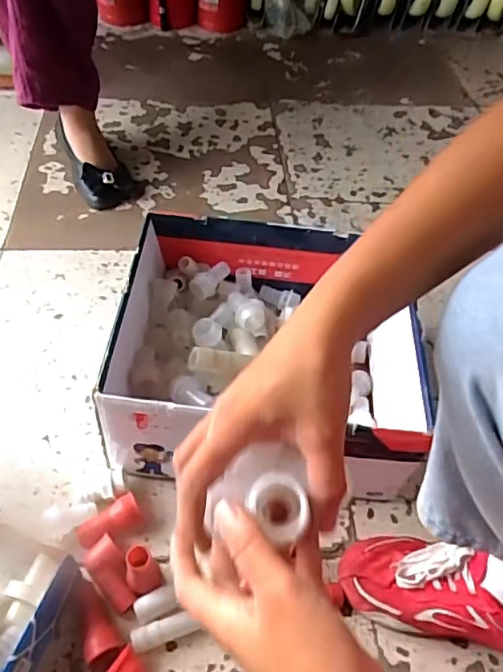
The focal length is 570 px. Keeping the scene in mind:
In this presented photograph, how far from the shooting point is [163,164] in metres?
1.112

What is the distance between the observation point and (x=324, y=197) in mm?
1077

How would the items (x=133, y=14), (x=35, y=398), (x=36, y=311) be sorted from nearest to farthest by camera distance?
(x=35, y=398) < (x=36, y=311) < (x=133, y=14)

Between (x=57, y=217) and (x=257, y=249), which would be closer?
(x=257, y=249)

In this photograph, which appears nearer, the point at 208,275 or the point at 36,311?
the point at 208,275

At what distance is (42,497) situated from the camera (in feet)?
2.237

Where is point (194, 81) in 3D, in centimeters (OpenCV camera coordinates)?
(-14.3, -63.6, 137.3)

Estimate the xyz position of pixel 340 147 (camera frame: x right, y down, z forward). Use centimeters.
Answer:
(18.7, -40.0, 118.8)

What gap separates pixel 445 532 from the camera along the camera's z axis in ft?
1.578

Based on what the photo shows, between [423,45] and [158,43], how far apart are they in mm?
724

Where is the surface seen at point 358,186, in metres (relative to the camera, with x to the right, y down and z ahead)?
(0.210, -0.295, 1.107)

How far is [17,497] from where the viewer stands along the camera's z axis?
67.7 cm

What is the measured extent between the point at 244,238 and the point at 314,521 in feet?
1.682

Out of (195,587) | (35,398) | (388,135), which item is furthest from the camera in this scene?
(388,135)

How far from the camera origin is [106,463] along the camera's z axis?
698 mm

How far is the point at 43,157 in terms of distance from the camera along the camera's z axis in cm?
110.1

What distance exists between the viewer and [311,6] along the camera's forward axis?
1.510 meters

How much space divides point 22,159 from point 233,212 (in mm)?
439

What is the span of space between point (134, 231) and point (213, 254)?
0.806 feet

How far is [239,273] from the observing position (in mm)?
799

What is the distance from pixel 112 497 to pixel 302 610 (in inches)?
17.78

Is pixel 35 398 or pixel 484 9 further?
pixel 484 9

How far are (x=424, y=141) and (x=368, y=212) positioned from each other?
11.51 inches
